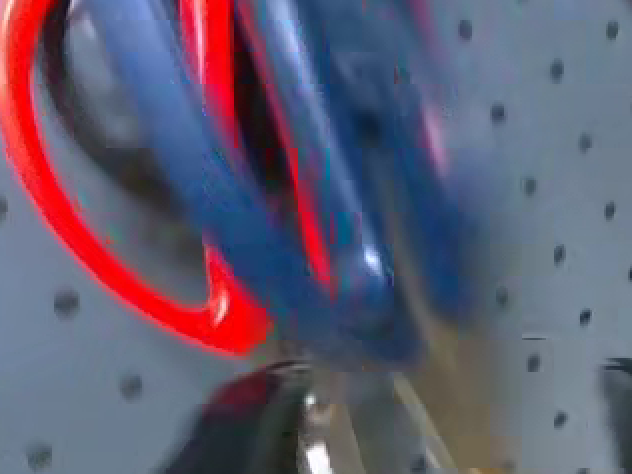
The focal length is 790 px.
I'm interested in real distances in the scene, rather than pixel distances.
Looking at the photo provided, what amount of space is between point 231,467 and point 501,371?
0.520 feet

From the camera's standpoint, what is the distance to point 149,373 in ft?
0.574

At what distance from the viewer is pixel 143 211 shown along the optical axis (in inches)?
6.64

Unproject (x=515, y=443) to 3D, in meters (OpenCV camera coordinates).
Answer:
(0.060, 0.062, 0.229)

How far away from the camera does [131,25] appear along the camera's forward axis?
92 millimetres

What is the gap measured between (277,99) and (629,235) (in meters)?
0.159

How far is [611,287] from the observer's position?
0.779ft

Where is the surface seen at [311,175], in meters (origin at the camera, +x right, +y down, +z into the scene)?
(-0.001, -0.009, 0.117)

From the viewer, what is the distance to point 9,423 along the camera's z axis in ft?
0.540

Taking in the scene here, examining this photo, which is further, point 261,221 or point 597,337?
point 597,337

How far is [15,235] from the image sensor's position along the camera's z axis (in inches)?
6.30

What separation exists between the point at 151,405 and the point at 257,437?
0.099m

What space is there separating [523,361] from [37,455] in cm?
13.3

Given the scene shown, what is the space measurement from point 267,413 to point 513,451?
6.35 inches

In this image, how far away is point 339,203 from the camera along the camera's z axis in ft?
0.376

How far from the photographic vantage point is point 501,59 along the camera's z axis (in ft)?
0.687

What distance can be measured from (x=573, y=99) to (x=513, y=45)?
26 millimetres

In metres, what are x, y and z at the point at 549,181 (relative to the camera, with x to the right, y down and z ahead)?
(0.066, -0.016, 0.222)

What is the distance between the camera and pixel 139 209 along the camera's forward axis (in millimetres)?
168
